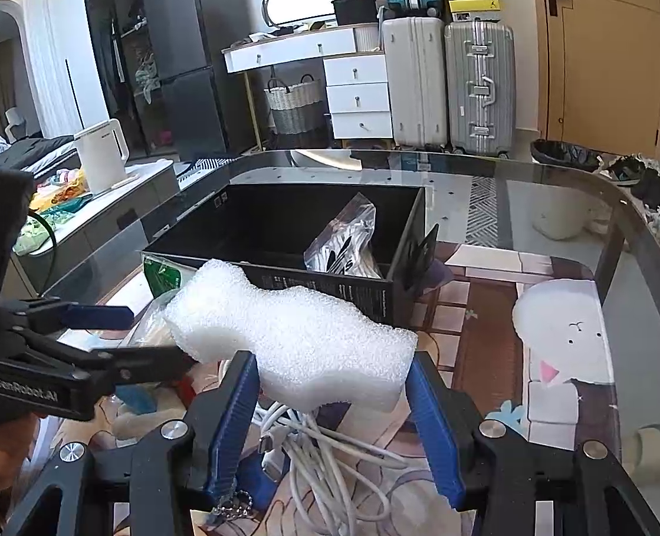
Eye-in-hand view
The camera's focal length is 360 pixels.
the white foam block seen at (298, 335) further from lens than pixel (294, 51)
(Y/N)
N
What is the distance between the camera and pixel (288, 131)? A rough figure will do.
7 feet
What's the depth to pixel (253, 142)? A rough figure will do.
8 feet
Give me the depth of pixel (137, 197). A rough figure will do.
3 feet
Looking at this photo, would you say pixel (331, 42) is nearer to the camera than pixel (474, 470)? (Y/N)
N
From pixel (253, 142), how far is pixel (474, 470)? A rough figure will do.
9 feet
